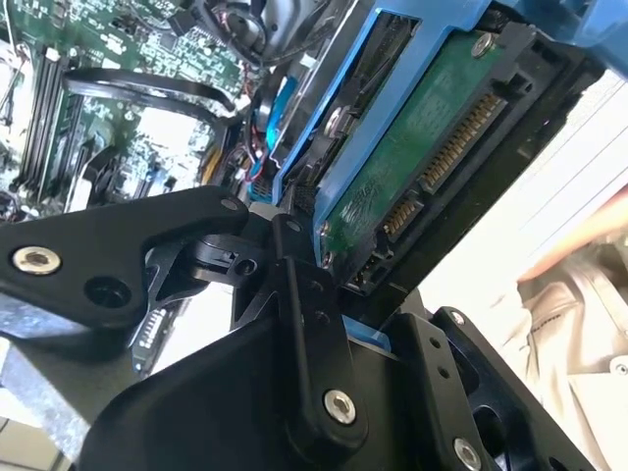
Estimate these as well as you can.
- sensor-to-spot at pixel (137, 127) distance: 14.2 inches
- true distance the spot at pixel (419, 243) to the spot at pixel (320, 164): 2.5 inches
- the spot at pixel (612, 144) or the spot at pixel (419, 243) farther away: the spot at pixel (612, 144)
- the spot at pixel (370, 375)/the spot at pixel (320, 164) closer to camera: the spot at pixel (370, 375)
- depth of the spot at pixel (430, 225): 3.7 inches
